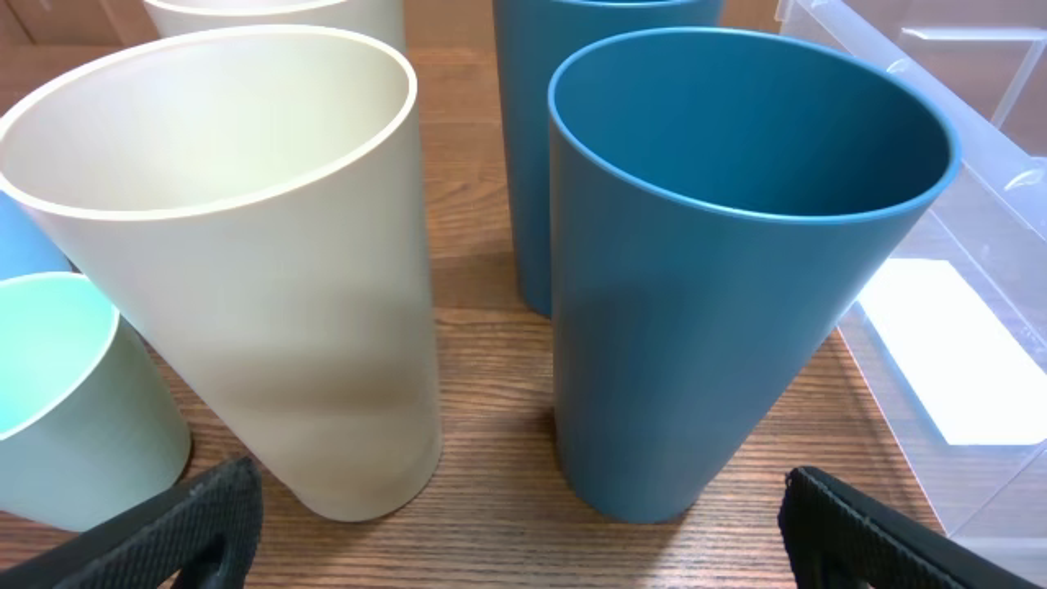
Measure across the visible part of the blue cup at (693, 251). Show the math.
Actual span: about 8.2 cm
Endpoints: (552, 138), (815, 348)
Span in pixels = sqrt((815 - 552)^2 + (348 - 138)^2) = 337 px
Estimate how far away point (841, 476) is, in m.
0.231
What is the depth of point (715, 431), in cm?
15.8
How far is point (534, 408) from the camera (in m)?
0.256
